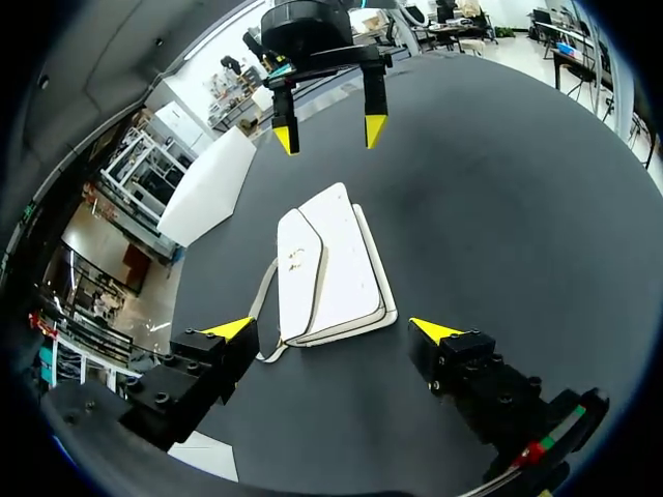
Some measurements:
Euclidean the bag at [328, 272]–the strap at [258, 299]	18.1 centimetres
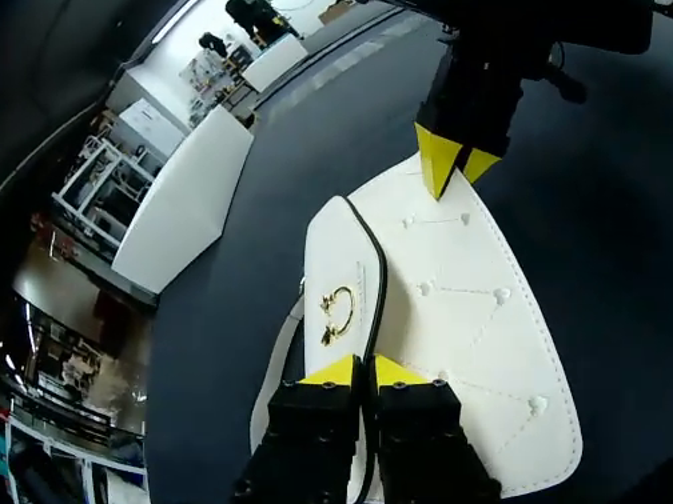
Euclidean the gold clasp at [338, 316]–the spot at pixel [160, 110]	546.6 centimetres
